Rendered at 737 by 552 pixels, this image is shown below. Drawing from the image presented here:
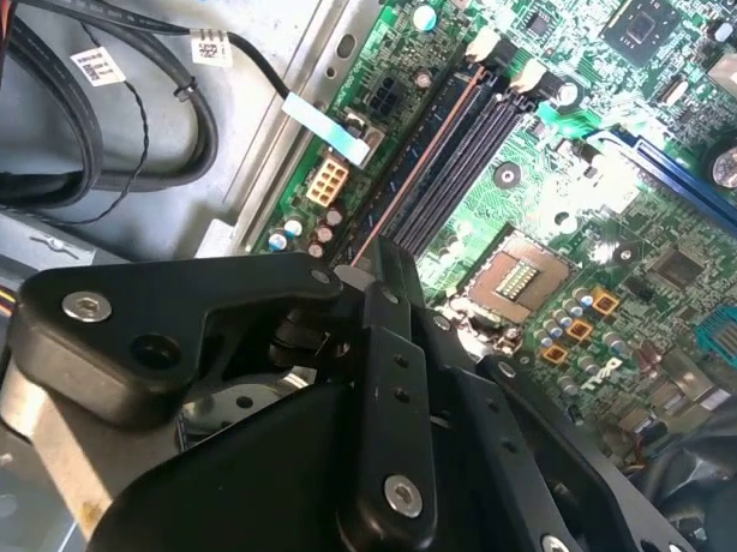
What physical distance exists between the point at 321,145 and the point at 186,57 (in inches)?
2.47

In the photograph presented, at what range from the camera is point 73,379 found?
0.211 ft

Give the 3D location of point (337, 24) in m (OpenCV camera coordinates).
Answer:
(-0.012, -0.098, 0.185)

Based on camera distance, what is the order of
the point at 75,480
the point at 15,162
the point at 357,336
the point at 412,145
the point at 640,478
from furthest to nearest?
the point at 640,478
the point at 15,162
the point at 412,145
the point at 357,336
the point at 75,480

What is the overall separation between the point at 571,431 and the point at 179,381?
8.1cm

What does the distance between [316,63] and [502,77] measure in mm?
74

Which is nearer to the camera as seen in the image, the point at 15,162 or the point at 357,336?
the point at 357,336

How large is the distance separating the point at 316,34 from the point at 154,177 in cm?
9.2

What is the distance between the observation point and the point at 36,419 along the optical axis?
2.64 inches

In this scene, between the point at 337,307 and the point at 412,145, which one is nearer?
the point at 337,307

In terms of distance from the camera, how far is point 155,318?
0.07 metres

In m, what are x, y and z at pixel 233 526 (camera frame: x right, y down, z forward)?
(-0.016, 0.030, 0.056)

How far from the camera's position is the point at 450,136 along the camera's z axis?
19.1cm

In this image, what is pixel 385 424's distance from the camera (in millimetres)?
73

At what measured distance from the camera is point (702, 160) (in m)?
0.20

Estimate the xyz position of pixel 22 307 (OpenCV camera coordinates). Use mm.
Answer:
(-48, 4, 65)

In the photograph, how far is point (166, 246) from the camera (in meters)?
0.23

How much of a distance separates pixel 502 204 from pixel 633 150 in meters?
0.06

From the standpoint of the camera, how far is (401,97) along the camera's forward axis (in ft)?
0.58

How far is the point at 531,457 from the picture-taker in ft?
0.26

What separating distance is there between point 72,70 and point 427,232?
16.1 cm

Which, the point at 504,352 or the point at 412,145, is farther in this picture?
the point at 504,352

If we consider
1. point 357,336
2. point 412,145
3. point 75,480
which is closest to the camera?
point 75,480
